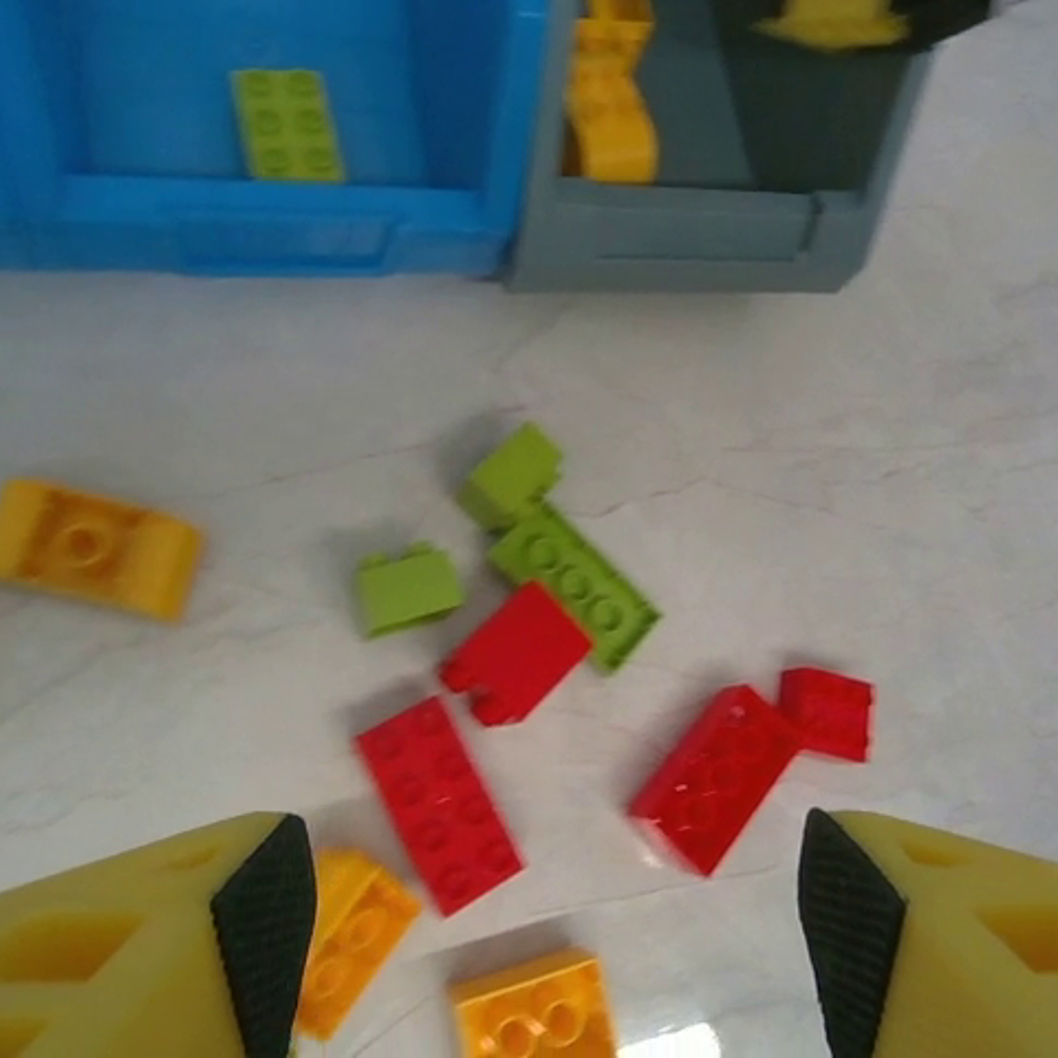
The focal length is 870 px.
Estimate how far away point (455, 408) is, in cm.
33.4
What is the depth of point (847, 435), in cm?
39.1
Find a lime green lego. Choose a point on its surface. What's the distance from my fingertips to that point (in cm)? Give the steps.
Where the fingertips would meet: at (556, 859), depth ≈ 9.3 cm
Lime green lego: at (285, 120), depth ≈ 31.6 cm
Forward = object depth - fingertip depth = 31.6 - 9.3 = 22.3 cm
Right of the fingertips ≈ -9.8 cm
Down from the fingertips ≈ -18.7 cm
Distance = √(forward² + right² + down²) = √(22.3² + (-9.8)² + (-18.7)²) = 30.7 cm
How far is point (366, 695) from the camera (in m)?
0.297
